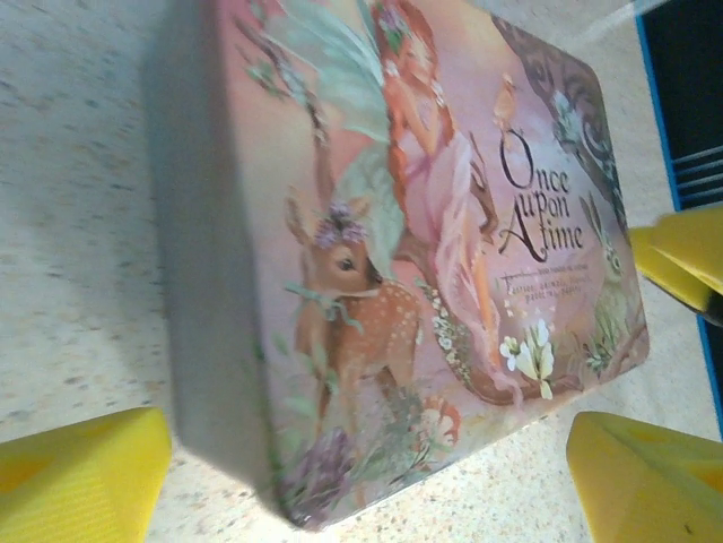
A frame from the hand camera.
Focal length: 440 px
Q: In this picture, how far from the camera is the spot at pixel column 93, row 462 (millimeters)? Tell me briefly.
A: Depth: 69 millimeters.
Q: What's the camera depth reading for the spot at pixel column 646, row 140 (millimeters)? Tell me briefly.
A: Depth: 559 millimeters.
Q: Tell me the distance from the viewpoint to the spot at pixel column 302, row 376. Answer in millimeters. Tell me briefly.
A: Approximately 111 millimeters.
